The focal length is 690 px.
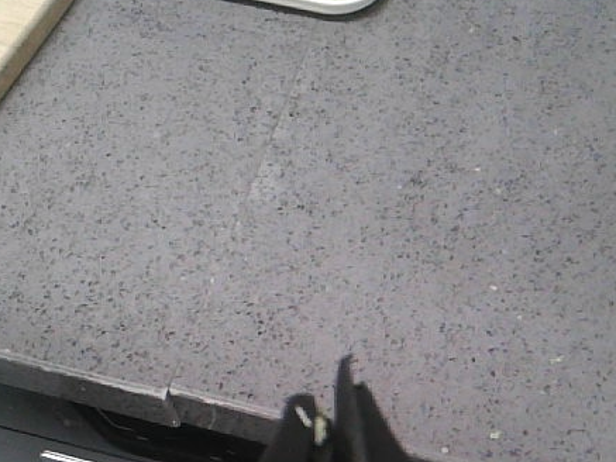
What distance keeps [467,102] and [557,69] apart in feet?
0.210

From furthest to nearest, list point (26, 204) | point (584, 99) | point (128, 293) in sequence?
1. point (584, 99)
2. point (26, 204)
3. point (128, 293)

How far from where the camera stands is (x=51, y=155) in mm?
383

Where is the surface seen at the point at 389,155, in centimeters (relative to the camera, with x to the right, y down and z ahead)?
(4.4, -4.1, 37.8)

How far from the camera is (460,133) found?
0.388 m

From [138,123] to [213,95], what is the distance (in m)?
0.046

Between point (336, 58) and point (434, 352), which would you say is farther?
point (336, 58)

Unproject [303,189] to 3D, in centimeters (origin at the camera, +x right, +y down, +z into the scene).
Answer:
(-0.2, -2.2, 36.4)

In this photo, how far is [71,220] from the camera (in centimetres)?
35.7

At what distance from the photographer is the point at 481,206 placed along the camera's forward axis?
35.9 centimetres

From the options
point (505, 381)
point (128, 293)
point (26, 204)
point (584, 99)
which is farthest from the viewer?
point (584, 99)

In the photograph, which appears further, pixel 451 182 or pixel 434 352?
pixel 451 182

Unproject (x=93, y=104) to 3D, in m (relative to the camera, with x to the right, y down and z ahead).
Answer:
(-0.123, -0.072, 0.405)

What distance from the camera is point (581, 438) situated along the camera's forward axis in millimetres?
289

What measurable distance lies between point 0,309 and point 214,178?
0.399 feet

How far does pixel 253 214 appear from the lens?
0.354 metres

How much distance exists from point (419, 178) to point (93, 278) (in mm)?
173

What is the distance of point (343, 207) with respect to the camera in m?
0.356

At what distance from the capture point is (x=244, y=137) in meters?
0.386

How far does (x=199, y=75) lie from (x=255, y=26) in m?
0.055

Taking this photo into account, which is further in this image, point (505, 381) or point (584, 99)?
point (584, 99)

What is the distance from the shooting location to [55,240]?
1.150 ft

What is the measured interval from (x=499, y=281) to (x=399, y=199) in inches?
2.60
